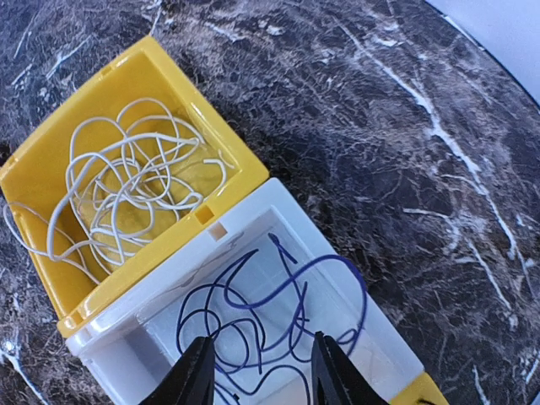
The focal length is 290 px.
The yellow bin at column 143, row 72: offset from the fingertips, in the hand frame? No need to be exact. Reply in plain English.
Roughly 7 centimetres to the left, 9 centimetres up and 11 centimetres forward.
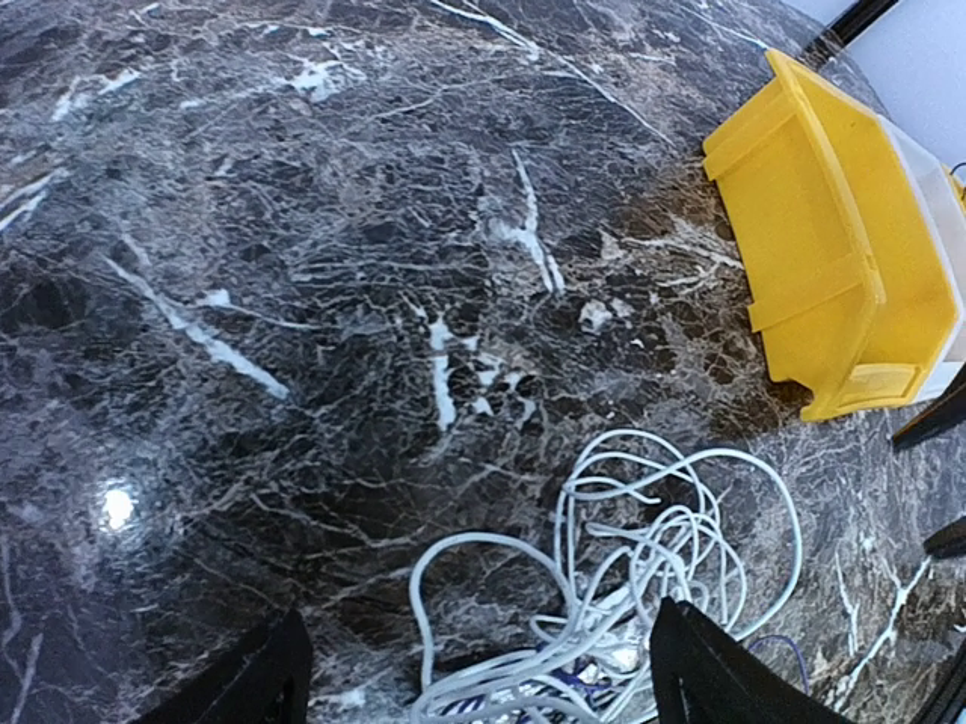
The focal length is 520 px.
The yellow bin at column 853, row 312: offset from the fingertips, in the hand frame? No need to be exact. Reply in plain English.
Roughly 16 centimetres to the right, 4 centimetres up and 11 centimetres forward.
